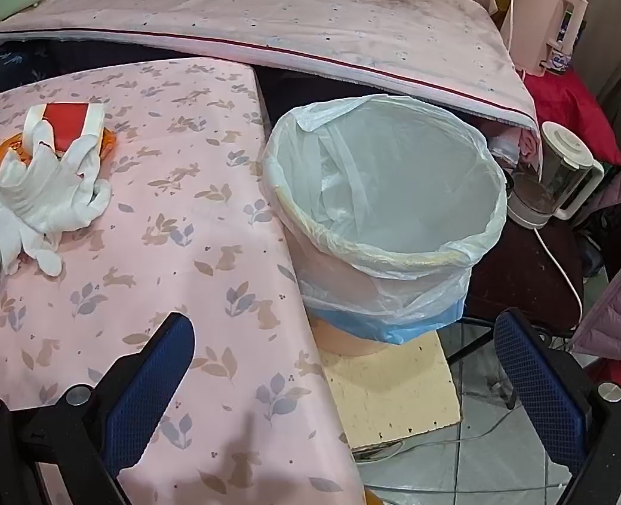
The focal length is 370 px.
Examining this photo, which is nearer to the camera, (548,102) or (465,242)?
(465,242)

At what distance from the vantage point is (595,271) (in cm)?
98.4

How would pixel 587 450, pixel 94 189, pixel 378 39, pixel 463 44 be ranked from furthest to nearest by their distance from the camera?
1. pixel 463 44
2. pixel 378 39
3. pixel 94 189
4. pixel 587 450

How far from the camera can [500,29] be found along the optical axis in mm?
772

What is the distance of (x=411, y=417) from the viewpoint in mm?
447

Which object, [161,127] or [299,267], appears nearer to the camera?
[299,267]

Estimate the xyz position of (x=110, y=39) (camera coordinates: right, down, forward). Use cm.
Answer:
(-36.8, -35.9, 50.6)

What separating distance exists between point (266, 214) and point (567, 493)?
0.29m

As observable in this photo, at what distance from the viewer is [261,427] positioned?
0.686ft

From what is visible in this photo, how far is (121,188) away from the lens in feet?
1.04

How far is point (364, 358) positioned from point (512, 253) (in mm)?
406

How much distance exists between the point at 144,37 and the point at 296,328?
1.786ft

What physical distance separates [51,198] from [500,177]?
1.410ft

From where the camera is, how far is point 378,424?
1.441 feet

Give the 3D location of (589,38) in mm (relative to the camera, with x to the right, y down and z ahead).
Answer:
(825, -620, 727)

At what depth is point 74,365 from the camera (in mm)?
215

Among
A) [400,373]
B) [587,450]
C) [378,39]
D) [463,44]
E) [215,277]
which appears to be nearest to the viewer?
[587,450]

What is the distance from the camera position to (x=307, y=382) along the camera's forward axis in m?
0.23

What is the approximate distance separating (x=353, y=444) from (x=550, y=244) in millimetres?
606

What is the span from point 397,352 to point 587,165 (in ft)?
1.72

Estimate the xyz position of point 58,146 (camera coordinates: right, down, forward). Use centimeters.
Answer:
(-24.1, -9.1, 28.0)

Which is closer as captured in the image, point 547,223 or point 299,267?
point 299,267

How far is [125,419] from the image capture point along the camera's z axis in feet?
0.23
